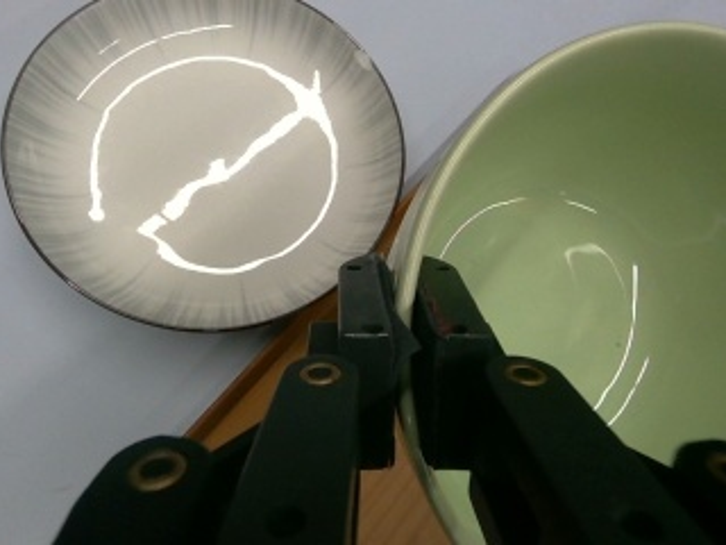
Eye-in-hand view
The surface at x=699, y=348 has a depth from the camera of 0.171m.
In camera coordinates, the grey ribbed plate located at x=205, y=160 has a depth of 0.248m.
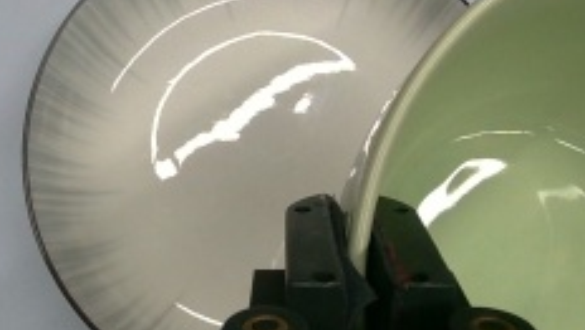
The grey streaked dark-rimmed ceramic plate located at x=175, y=139 has a depth from the camera of 0.211m.
In camera coordinates, the surface at x=167, y=227 has a depth of 0.201m.
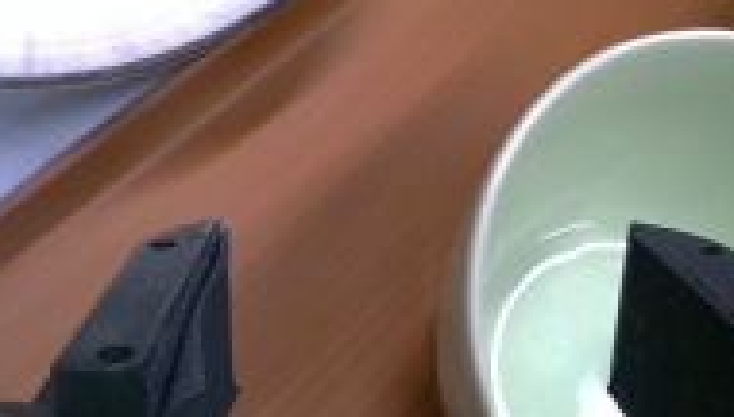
The surface at x=175, y=117 has a depth from the camera of 0.194m.
In camera coordinates, the surface at x=291, y=368 has a depth of 0.183m.
